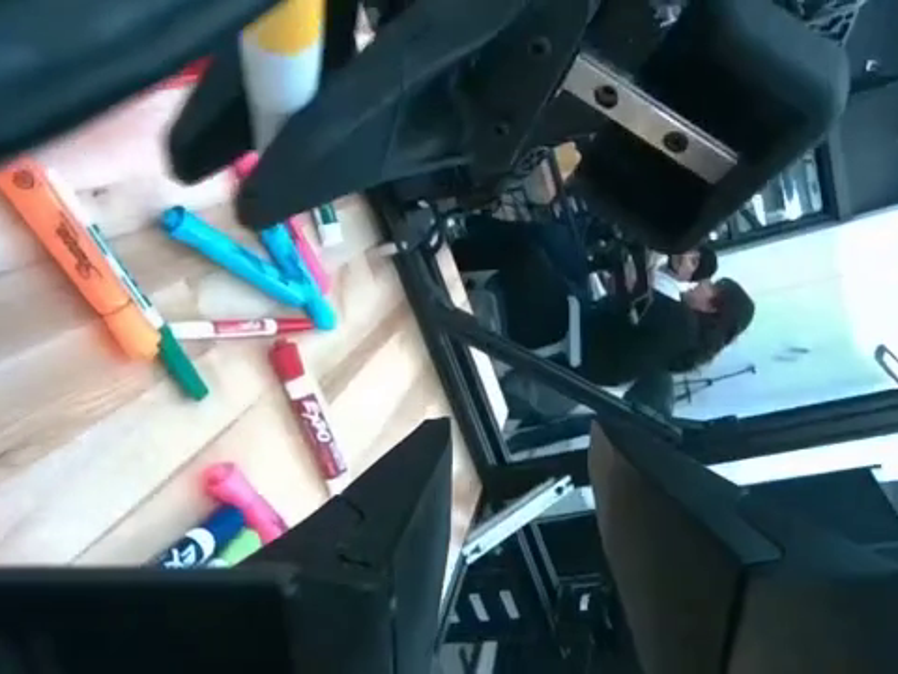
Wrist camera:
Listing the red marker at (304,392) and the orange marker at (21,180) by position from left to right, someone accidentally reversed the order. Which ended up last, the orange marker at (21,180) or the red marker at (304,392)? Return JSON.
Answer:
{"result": "the orange marker"}
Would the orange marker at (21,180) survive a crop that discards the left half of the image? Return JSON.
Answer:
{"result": "no"}
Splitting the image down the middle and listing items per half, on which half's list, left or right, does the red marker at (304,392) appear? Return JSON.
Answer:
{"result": "left"}
